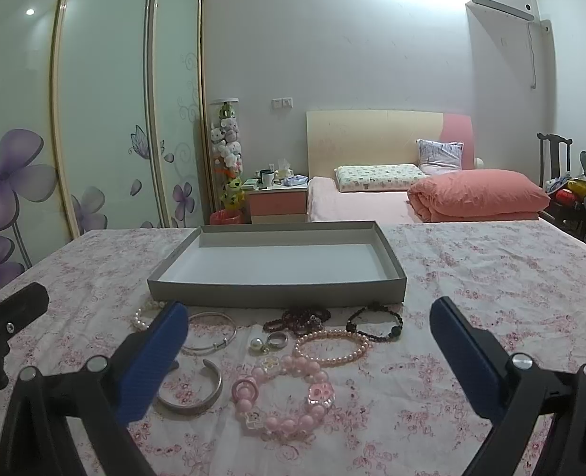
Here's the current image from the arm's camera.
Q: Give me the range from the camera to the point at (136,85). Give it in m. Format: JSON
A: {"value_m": 1.31}
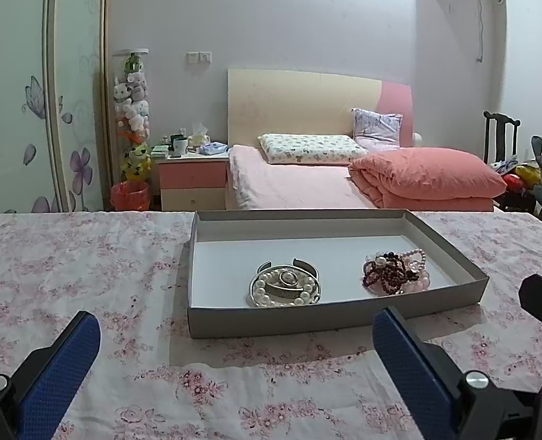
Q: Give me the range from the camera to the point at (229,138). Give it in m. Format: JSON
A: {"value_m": 2.26}
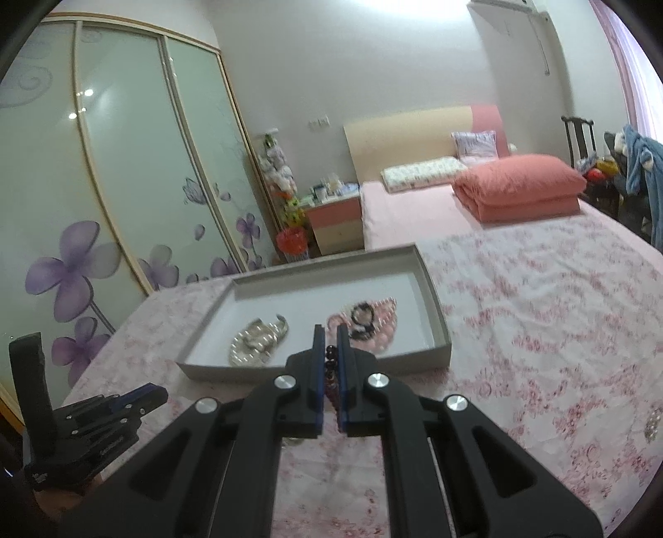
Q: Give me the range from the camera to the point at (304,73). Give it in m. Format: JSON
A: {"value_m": 1.76}
